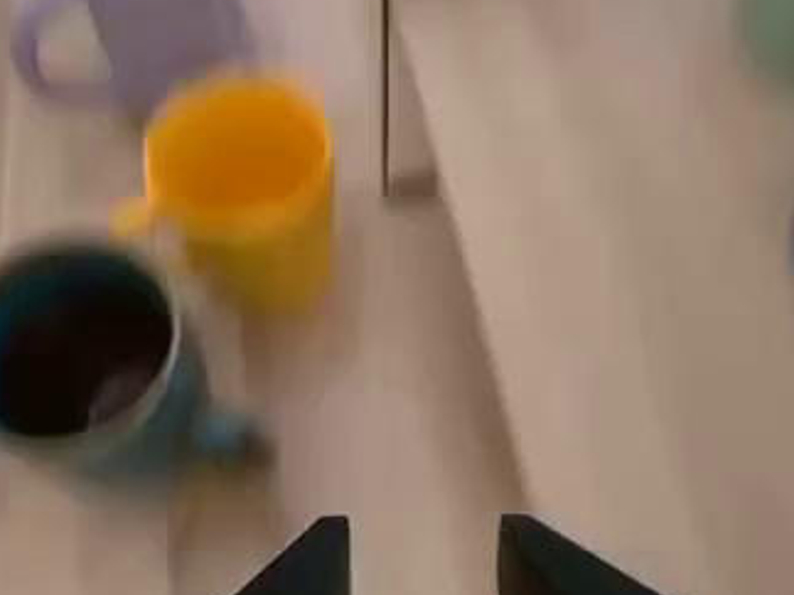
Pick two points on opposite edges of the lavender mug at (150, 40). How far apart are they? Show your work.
Real size ≈ 12.7 cm
Edge pixels: (13, 40), (244, 40)
Size in the image = 244 - 13 = 231 px
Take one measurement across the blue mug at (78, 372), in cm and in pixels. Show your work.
Real size ≈ 10.6 cm
Edge pixels: (10, 261), (140, 473)
Size in the image = √((140 - 10)² + (473 - 261)²) = 249 px
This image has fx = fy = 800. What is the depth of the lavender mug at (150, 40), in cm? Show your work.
Distance = focal length × real size / size in the image = 800 × 12.7 / 231 = 44.0 cm
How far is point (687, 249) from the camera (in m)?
0.28
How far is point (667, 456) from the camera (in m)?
0.26
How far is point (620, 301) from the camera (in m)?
0.28
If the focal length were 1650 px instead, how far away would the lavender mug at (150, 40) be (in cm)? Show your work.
Distance = focal length × real size / size in the image = 1650 × 12.7 / 231 = 90.7 cm
